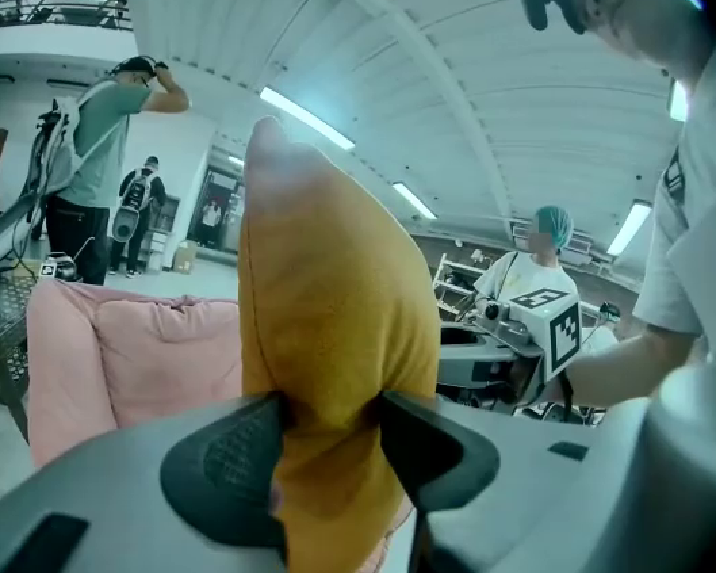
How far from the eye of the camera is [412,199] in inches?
128.21

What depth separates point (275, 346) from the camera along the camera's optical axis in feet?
0.28

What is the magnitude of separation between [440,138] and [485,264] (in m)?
2.34

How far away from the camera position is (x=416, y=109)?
1.74m

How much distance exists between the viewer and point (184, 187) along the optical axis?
245.6 centimetres

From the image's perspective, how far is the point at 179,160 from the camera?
224.4 centimetres

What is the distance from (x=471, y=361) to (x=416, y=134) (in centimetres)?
283.3

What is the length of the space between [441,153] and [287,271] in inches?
120.48

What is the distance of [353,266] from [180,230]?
4.34m

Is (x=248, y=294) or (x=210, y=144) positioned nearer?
(x=248, y=294)

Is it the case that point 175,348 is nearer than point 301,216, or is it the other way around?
point 301,216

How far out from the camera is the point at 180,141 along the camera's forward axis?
84.64 inches

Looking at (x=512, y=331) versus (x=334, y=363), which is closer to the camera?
(x=334, y=363)

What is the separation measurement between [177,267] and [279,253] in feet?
13.70

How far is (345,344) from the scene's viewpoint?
0.280ft

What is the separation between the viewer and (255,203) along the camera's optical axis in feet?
0.28

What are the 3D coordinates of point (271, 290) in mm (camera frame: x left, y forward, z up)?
(38, 85, -2)

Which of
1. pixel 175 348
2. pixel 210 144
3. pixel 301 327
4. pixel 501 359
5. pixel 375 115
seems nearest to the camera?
pixel 301 327

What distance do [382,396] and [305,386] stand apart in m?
0.04

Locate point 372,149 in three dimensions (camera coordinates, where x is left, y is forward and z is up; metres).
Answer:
(-0.264, 2.778, 2.055)

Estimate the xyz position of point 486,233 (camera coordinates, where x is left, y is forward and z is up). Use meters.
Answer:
(-2.705, 3.947, 1.104)

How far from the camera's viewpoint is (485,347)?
17.1 cm

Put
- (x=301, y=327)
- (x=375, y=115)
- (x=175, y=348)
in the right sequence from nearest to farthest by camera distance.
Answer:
(x=301, y=327) → (x=175, y=348) → (x=375, y=115)
